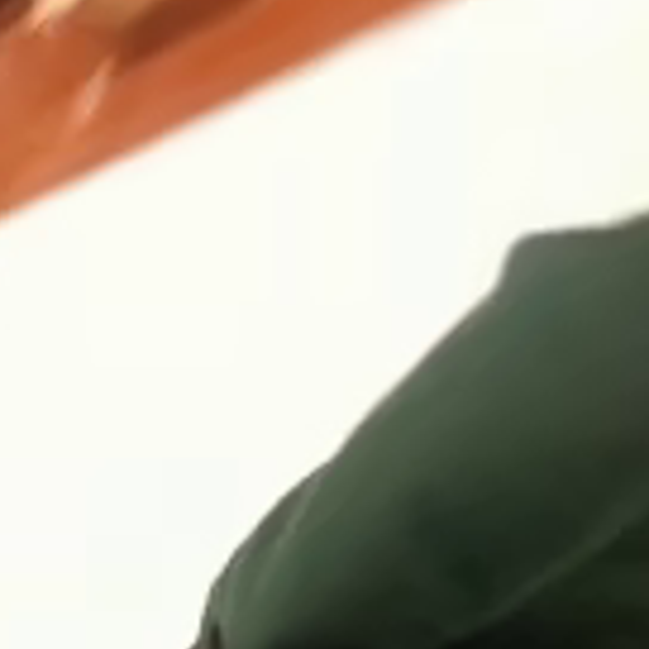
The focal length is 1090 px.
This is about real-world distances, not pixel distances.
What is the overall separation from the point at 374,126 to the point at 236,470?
216 mm

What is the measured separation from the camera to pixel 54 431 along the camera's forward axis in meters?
0.74

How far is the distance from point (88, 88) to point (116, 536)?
380 millimetres

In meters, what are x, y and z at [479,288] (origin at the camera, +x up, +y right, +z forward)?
(0.017, 0.078, 0.563)

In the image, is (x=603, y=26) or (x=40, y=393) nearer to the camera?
(x=603, y=26)

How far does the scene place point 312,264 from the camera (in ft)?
2.12

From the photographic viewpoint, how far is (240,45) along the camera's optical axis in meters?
0.77

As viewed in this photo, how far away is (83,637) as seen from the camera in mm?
644

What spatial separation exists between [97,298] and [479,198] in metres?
0.30

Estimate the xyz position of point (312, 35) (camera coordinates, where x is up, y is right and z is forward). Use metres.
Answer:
(0.183, -0.009, 0.724)

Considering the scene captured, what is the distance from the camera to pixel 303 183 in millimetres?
679

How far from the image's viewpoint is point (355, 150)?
2.166 ft

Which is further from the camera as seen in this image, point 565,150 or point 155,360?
point 155,360

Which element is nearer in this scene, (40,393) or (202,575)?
(202,575)

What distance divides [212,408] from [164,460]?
4.7 centimetres

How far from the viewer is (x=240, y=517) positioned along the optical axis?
60.3 cm

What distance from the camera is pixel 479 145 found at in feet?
1.97

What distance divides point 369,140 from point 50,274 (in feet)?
0.96

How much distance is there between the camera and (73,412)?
0.74 m

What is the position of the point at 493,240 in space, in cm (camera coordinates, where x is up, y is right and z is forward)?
(4.2, 8.5, 57.0)

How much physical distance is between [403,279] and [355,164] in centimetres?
9.4
